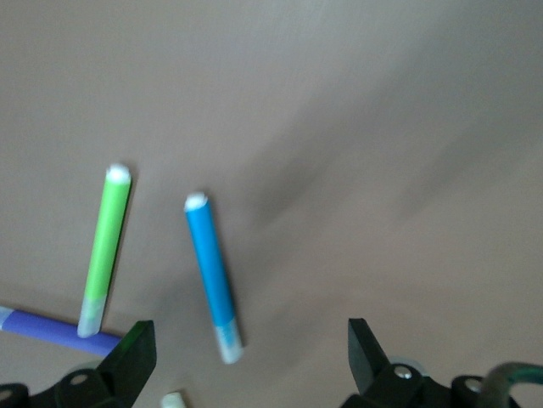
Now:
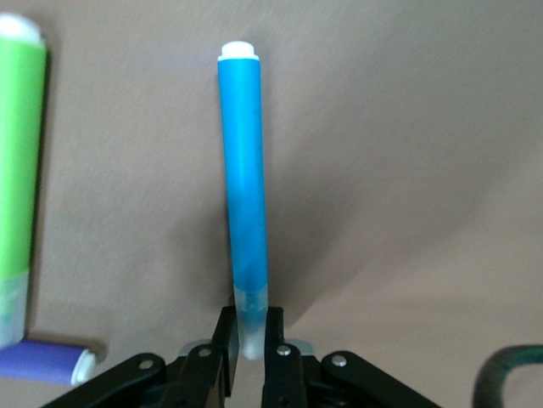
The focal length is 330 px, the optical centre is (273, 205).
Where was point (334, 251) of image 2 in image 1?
[287, 300]
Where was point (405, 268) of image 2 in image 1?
[333, 315]
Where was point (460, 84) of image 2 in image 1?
[370, 211]
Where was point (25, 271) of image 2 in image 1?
[105, 295]
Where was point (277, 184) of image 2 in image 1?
[254, 258]
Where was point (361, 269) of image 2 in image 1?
[304, 313]
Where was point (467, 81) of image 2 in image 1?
[374, 209]
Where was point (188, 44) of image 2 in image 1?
[207, 180]
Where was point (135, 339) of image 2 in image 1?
[161, 339]
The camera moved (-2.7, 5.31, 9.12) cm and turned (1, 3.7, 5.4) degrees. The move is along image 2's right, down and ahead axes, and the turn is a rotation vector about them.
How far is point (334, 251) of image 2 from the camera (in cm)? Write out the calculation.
Same point in image 1: (287, 300)
Lens distortion: small
Without the rotation = (287, 300) rotated by (-1, -3.7, -5.4) degrees = (275, 305)
Shift in x = 275 − 334 = -59 px
Pixels from centre = 275 − 273 = 2 px
Depth = (focal length × move right − pixels from centre × move ahead) / shift = (330 × (-2.7) − 2 × 9.12) / (-59) = (-891 − 18.24) / (-59) = -909.24 / (-59) = 15.4 cm
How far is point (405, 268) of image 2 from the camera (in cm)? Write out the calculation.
Same point in image 1: (333, 315)
Lens distortion: small
Without the rotation = (333, 315) rotated by (-1, -3.7, -5.4) degrees = (322, 315)
Shift in x = 322 − 405 = -83 px
Pixels from centre = 322 − 273 = 49 px
Depth = (focal length × move right − pixels from centre × move ahead) / shift = (330 × (-2.7) − 49 × 9.12) / (-83) = (-891 − 446.88) / (-83) = -1337.88 / (-83) = 16.1 cm
